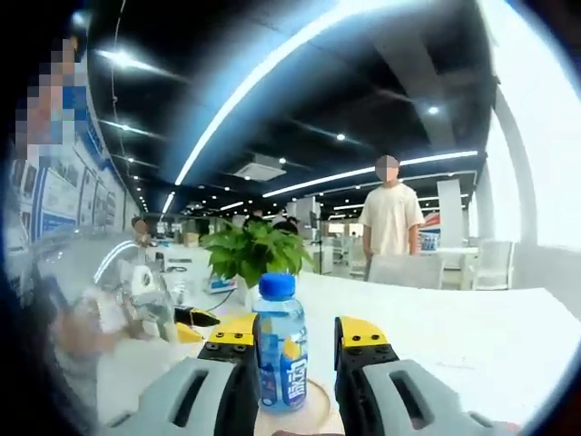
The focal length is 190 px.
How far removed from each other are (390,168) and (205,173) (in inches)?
172.98

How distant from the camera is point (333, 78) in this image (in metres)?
1.904

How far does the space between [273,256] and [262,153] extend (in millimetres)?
3591

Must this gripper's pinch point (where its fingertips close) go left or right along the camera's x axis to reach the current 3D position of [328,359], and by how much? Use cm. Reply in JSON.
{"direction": "right", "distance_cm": 5.1}

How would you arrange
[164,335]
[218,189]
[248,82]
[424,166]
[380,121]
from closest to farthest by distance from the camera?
[164,335] → [248,82] → [380,121] → [424,166] → [218,189]

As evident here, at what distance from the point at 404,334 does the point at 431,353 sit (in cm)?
12.0

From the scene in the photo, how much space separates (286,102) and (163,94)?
1851 millimetres

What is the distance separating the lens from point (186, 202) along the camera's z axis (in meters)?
5.040

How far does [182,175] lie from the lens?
164.69 inches

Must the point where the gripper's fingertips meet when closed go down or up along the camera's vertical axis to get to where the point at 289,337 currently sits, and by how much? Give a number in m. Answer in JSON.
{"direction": "down", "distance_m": 0.063}

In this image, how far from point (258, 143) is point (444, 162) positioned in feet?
13.827

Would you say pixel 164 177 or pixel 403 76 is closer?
pixel 403 76

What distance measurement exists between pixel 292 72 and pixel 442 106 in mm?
2298

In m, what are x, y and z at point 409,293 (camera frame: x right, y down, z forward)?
(0.514, 0.326, 0.738)

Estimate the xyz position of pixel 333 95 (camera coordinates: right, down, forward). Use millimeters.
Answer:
(487, -1773, 2215)

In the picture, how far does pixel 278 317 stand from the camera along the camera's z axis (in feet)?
0.593

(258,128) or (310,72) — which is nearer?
(310,72)

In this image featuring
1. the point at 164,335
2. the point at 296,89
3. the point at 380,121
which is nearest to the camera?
the point at 164,335

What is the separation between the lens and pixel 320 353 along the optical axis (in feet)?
1.163

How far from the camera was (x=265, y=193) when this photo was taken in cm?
552.7

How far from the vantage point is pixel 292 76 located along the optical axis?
190.3 centimetres

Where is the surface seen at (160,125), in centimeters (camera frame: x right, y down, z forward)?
(-240.3, -169.5, 236.8)

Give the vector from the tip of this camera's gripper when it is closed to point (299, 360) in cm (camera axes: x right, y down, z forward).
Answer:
(-1.1, 9.8, 4.8)

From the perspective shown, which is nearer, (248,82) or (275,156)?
(248,82)

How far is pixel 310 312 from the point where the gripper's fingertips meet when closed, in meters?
0.552

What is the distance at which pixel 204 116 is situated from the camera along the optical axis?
2419 millimetres

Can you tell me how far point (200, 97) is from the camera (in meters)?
2.009
